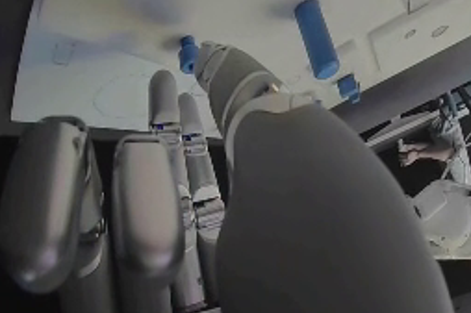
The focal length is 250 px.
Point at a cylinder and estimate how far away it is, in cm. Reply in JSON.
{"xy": [321, 49], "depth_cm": 13.2}
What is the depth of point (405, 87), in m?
0.43
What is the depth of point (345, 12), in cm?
17.6
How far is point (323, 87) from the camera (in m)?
0.30
